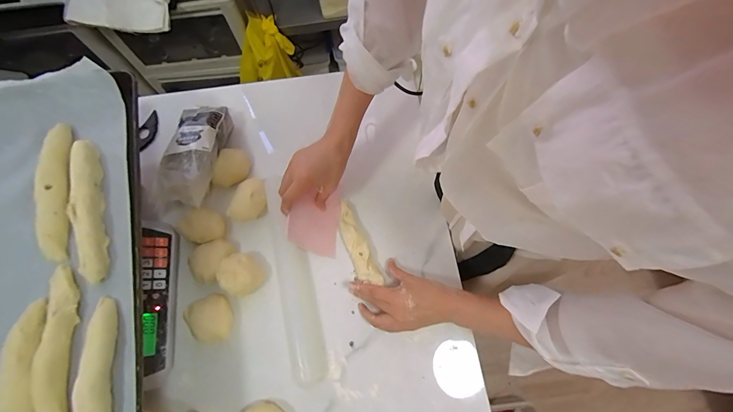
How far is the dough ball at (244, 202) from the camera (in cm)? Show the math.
Opposite edges: (247, 178), (247, 221)
Real size ~ 7.0 cm
Size in the image = 221 - 178 = 43 px
Focal length ~ 340 px
Distance = focal length * real size / size in the image = 340 * 7.0 / 43 = 55.3 cm
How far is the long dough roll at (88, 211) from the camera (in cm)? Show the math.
Opposite edges: (80, 139), (93, 283)
Real size ~ 19.2 cm
Size in the image = sqrt((93 - 80)**2 + (283 - 139)**2) = 145 px
Distance = focal length * real size / size in the image = 340 * 19.2 / 145 = 45.0 cm
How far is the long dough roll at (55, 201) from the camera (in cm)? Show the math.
Opposite edges: (58, 123), (53, 261)
Real size ~ 18.4 cm
Size in the image = sqrt((58 - 53)**2 + (261 - 123)**2) = 138 px
Distance = focal length * real size / size in the image = 340 * 18.4 / 138 = 45.3 cm
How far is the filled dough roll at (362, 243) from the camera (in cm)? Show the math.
Opposite edges: (342, 200), (376, 285)
Real size ~ 14.4 cm
Size in the image = sqrt((376 - 342)**2 + (285 - 200)**2) = 92 px
Distance = focal length * real size / size in the image = 340 * 14.4 / 92 = 53.2 cm
